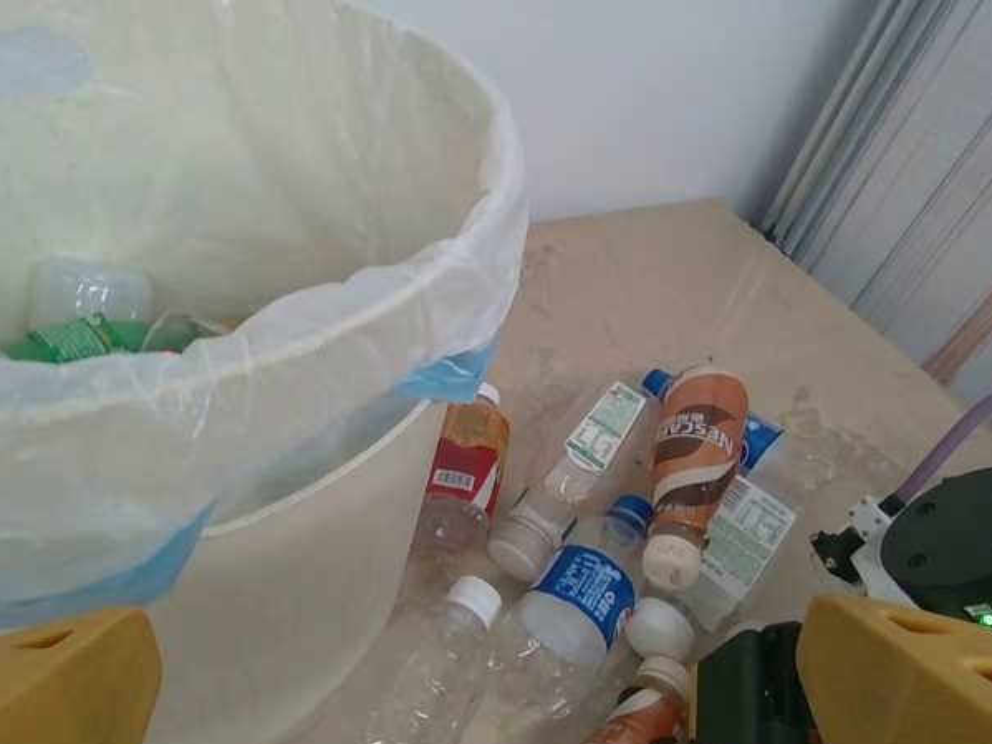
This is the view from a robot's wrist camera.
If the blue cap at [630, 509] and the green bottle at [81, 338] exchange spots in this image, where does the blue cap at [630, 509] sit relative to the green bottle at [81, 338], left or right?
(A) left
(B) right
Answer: (A)
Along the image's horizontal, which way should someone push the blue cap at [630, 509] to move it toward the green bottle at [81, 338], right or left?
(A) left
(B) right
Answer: (A)
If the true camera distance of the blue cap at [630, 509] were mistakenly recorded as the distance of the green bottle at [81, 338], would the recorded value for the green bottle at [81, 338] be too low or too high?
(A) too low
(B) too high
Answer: (B)
